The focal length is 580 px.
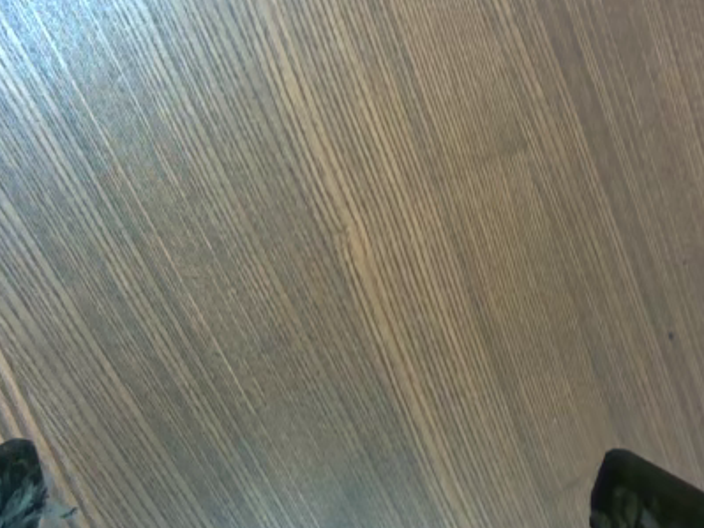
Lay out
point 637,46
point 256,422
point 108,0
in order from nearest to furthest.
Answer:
1. point 108,0
2. point 256,422
3. point 637,46

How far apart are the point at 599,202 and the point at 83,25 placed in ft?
0.763

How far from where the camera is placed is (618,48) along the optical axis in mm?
279

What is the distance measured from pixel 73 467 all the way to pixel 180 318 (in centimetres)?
6.3

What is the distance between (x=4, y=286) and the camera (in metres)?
0.181

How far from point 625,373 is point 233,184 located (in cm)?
21.7

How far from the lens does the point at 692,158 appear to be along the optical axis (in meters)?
0.303

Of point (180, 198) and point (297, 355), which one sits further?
point (297, 355)

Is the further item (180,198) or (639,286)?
(639,286)

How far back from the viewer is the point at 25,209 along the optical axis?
18.3 centimetres

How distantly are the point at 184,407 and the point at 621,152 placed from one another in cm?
23.3

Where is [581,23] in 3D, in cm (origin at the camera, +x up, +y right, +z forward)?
(11.0, 10.5, 26.9)

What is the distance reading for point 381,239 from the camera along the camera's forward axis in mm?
235

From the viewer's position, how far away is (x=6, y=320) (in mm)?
182

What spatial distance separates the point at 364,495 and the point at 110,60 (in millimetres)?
193

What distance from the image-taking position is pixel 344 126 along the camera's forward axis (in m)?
0.226

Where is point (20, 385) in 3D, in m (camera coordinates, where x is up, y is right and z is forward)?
(-0.041, -0.111, 0.185)

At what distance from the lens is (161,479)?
20.5 cm

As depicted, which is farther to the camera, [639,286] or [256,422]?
[639,286]

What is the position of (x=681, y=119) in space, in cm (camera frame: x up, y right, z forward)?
(7.3, 16.7, 29.8)

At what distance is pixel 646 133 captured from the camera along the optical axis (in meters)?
0.289

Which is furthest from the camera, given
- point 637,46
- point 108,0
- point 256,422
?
point 637,46

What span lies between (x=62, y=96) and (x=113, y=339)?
0.275ft
